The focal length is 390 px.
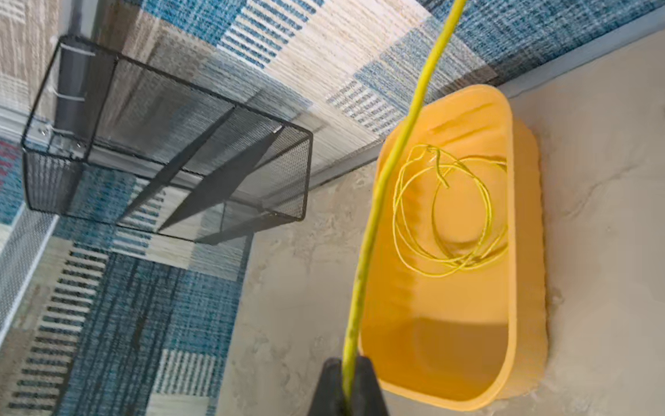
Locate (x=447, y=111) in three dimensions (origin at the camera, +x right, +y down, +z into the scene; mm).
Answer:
(115, -90, 374)

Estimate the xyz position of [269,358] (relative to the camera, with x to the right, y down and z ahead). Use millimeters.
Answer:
(-97, 216, 643)

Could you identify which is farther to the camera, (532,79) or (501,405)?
(532,79)

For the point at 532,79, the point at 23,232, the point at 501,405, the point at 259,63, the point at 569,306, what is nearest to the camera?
the point at 569,306

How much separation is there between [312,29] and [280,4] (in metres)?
0.04

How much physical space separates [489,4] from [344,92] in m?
0.21

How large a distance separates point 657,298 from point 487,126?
190mm

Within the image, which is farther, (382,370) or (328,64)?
(328,64)

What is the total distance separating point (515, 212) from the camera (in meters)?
0.27

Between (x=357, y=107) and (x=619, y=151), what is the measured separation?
31.2cm

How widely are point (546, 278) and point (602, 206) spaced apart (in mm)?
67

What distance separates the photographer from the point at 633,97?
0.29 meters

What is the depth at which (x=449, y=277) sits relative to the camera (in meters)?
0.39

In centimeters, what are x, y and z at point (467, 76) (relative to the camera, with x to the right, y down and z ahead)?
(15.5, -14.2, 42.5)

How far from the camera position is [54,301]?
705 mm

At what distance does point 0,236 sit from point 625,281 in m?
0.86

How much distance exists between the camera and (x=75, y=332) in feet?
2.35

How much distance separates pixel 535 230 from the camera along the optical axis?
0.30m

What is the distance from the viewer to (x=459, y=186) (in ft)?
1.32

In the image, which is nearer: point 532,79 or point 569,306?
point 569,306

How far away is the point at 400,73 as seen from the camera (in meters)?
0.44

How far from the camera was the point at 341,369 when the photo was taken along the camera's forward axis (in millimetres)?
91

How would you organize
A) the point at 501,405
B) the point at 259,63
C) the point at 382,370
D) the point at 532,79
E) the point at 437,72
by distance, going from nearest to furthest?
the point at 501,405 → the point at 382,370 → the point at 532,79 → the point at 437,72 → the point at 259,63
